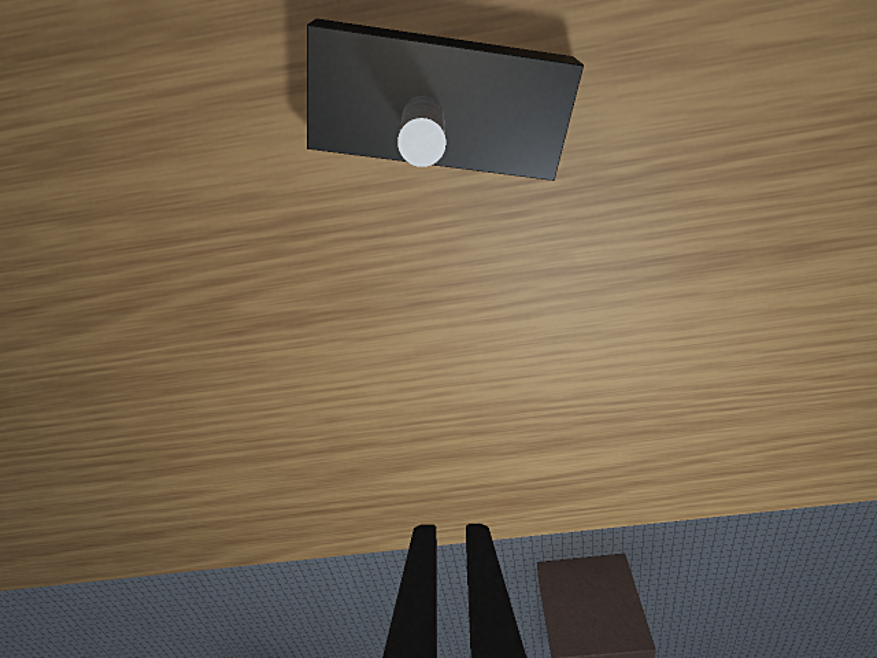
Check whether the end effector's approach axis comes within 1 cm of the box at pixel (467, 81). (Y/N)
N

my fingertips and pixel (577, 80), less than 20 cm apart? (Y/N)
N

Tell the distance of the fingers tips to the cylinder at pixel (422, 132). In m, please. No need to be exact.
0.26 m

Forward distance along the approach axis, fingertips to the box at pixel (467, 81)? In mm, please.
313 mm

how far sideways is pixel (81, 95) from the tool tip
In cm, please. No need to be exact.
25 cm to the left

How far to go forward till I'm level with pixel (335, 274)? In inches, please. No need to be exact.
14 in

